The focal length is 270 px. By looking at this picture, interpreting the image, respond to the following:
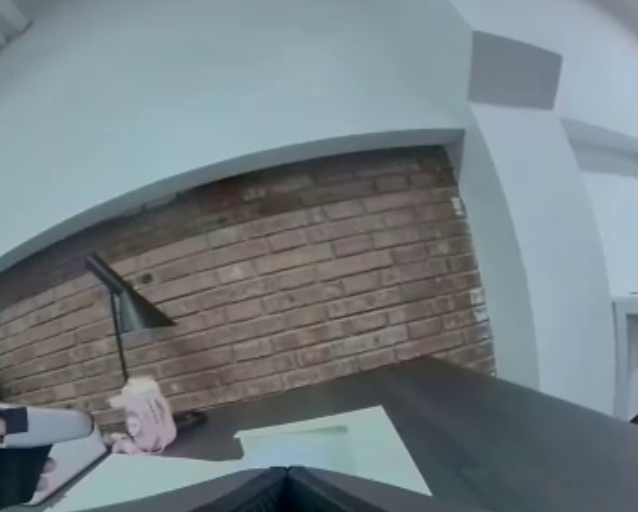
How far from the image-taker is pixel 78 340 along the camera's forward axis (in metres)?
0.706

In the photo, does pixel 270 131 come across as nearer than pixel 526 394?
No

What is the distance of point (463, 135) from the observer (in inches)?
33.46

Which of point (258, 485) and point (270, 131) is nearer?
point (258, 485)

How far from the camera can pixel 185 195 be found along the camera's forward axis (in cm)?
83.9

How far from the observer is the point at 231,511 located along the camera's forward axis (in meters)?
0.053

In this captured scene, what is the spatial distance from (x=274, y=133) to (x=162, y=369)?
2.531ft

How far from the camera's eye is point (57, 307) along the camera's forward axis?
0.722 meters

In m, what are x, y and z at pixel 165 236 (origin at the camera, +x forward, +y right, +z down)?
(0.806, -0.476, -0.078)

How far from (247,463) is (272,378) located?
1.309ft

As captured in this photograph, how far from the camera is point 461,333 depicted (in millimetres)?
828

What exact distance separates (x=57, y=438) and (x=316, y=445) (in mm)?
338

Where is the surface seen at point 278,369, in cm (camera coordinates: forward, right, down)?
(75.0, -11.9, 33.0)

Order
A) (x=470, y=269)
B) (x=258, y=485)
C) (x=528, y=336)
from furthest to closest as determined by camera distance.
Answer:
(x=470, y=269) → (x=528, y=336) → (x=258, y=485)

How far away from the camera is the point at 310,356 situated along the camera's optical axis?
767mm

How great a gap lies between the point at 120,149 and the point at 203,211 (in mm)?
323

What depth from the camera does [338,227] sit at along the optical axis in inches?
33.85

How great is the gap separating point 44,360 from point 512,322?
1.609 m

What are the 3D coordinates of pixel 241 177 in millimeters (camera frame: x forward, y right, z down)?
(867, -237, -255)

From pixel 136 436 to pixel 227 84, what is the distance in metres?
0.977

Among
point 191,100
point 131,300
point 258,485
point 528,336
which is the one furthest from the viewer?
point 191,100

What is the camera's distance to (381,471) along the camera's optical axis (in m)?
0.210

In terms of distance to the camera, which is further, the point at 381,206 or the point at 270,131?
the point at 381,206
